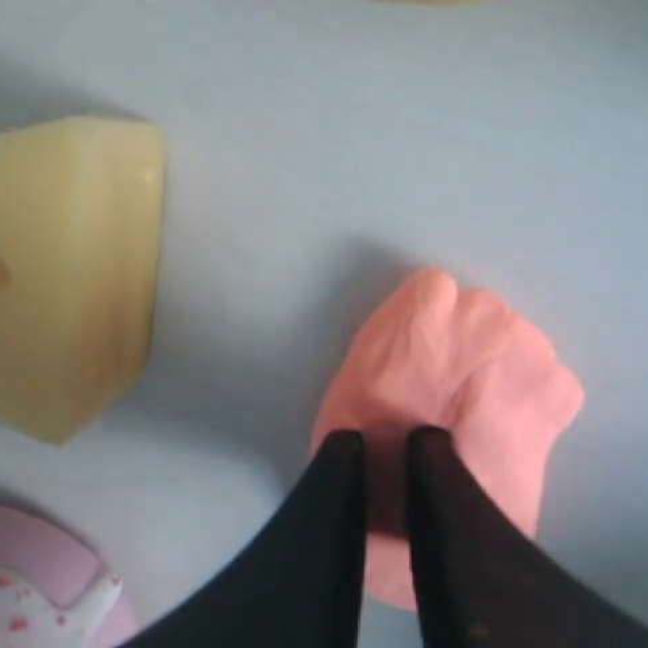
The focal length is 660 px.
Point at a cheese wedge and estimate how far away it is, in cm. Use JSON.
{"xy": [57, 201], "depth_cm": 10.5}
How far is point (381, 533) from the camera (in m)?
0.123
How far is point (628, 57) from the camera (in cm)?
11.8
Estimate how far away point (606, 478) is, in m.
0.140
